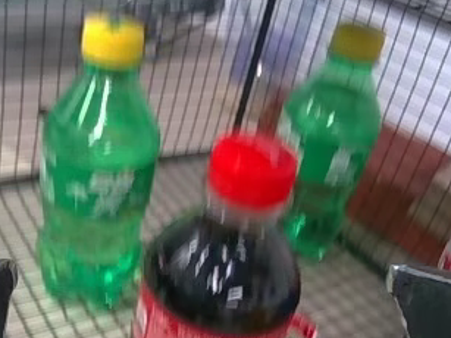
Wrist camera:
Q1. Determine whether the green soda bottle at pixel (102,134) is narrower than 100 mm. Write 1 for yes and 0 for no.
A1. 1

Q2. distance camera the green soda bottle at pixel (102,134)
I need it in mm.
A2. 277

